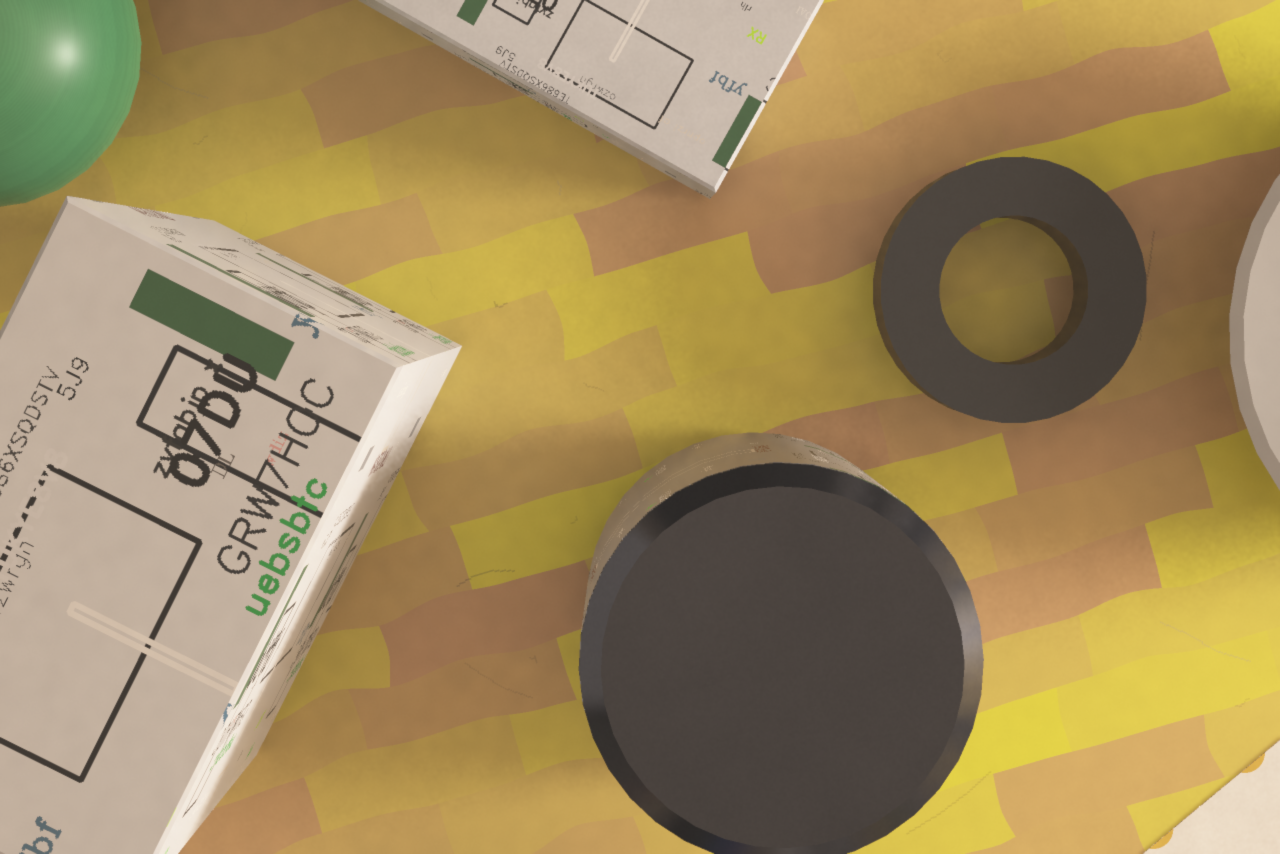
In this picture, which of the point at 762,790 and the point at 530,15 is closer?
the point at 762,790

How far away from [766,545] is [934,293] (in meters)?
0.11

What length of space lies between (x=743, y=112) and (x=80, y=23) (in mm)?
135

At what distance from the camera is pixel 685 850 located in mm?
590

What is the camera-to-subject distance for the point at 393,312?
57.7 cm

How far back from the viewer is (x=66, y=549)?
431 millimetres

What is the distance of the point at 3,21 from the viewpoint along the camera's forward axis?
51.7cm

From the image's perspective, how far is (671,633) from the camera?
47.7 cm

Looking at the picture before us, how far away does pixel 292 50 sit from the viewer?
22.87 inches

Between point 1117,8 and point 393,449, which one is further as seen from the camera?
point 1117,8

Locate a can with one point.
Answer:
(776, 650)

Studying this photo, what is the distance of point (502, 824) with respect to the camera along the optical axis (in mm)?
590

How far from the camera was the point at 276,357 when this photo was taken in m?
0.43

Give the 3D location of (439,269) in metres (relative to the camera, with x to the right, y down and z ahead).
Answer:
(-0.044, -0.035, 0.583)

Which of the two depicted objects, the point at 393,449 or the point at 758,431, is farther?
the point at 758,431

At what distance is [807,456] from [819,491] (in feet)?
0.10

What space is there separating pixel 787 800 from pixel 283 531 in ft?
0.36

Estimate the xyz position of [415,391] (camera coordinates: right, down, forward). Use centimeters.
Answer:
(-4.2, -0.7, 49.8)
